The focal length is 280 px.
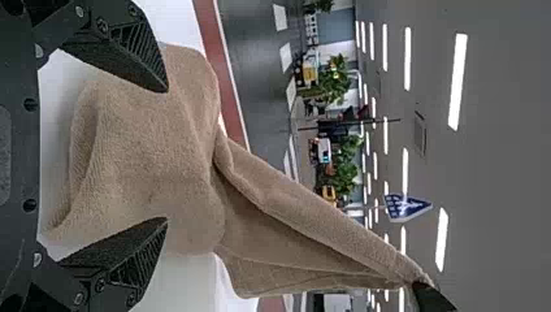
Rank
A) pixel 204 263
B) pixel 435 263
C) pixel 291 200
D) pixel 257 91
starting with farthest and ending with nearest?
pixel 435 263 > pixel 257 91 > pixel 204 263 > pixel 291 200

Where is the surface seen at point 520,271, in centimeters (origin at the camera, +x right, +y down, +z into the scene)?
(242.5, 115.2, 276.3)

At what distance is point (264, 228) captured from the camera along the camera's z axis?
0.317 metres

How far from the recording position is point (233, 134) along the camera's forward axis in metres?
2.953

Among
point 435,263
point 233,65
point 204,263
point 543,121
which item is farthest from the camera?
point 435,263

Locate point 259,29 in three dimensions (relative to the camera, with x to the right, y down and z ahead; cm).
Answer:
(-26.9, -205.5, 459.0)

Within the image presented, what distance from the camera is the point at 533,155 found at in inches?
96.44

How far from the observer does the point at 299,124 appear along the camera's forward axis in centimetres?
737.2

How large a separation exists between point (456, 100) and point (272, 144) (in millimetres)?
2728

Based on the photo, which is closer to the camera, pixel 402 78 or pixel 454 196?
pixel 454 196

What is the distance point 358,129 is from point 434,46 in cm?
915.2

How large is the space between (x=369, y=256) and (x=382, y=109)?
9.572 meters

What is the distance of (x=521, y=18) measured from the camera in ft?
8.033

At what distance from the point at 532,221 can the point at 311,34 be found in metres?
12.827

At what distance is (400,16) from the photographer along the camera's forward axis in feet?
20.245

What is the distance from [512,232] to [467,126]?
1.371 m

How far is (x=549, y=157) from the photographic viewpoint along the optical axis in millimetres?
2273

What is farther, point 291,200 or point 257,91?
point 257,91

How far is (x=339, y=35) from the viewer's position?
13.421 meters

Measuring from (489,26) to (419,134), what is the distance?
2872 mm

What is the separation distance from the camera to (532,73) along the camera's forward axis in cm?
237.6

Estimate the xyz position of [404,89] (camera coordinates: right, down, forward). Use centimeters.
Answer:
(294.1, -150.0, 638.3)

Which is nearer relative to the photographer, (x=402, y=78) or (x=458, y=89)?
(x=458, y=89)
